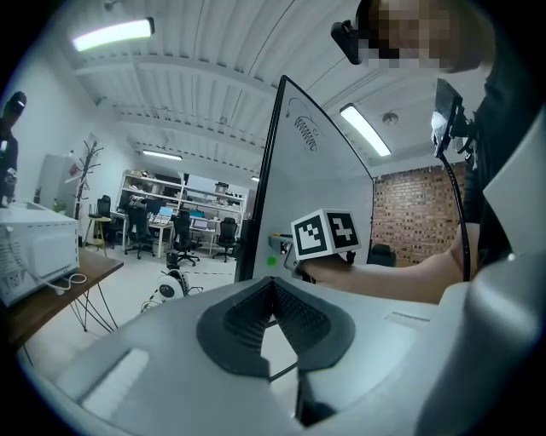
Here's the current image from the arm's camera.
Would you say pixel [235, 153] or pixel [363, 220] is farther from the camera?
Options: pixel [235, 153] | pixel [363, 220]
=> pixel [235, 153]
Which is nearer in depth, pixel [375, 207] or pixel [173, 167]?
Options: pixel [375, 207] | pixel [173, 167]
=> pixel [375, 207]
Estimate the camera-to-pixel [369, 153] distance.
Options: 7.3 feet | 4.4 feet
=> 7.3 feet
